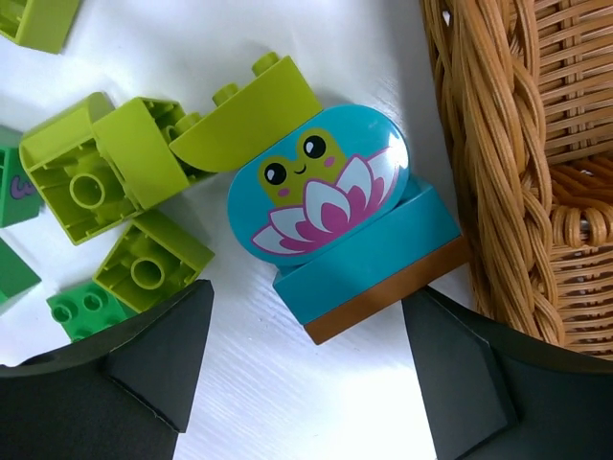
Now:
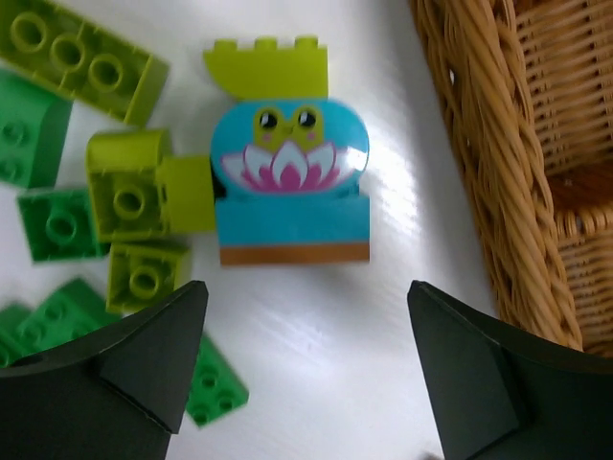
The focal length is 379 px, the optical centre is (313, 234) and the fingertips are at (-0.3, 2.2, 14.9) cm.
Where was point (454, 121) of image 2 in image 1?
[444, 78]
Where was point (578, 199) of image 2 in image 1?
[594, 196]
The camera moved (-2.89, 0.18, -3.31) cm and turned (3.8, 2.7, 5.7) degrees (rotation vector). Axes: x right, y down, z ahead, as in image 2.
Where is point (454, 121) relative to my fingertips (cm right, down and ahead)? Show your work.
Same point in image 1: (444, 78)
Lens distortion: small
Without the rotation = (444, 78) rotated by (-3.8, -2.7, -5.7) degrees = (407, 98)
Parallax in x = 407 − 454 = -47 px
Pixels from centre = 407 − 313 = 94 px
Depth = (focal length × move right − pixels from centre × move ahead) ÷ parallax = (379 × (-2.89) − 94 × (-3.31)) ÷ (-47) = (-1095.31 − (-311.14)) ÷ (-47) = -784.17 ÷ (-47) = 16.7 cm
Right of the camera = (x − centre x) × depth ÷ focal length = (454 − 313) × 16.7 ÷ 379 = 6.2 cm
Down from the camera = (y − centre y) × depth ÷ focal length = (121 − 234) × 16.7 ÷ 379 = -5.0 cm
Offset = (right, down, depth) − fingertips = (6.2, -5.0, 16.7) − (-0.3, 2.2, 14.9) = (6.5, -7.2, 1.8) cm
Between the fingers? no
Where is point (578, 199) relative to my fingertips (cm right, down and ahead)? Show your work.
Same point in image 1: (594, 196)
Lens distortion: small, but the parallax is too slight for a reliable depth
Depth ≈ 13.9 cm
Right of the camera ≈ 9.9 cm
Down from the camera ≈ -1.3 cm
Offset = (right, down, depth) − fingertips = (9.9, -1.3, 13.9) − (-0.3, 2.2, 14.9) = (10.2, -3.5, -1.0) cm
Between the fingers? no
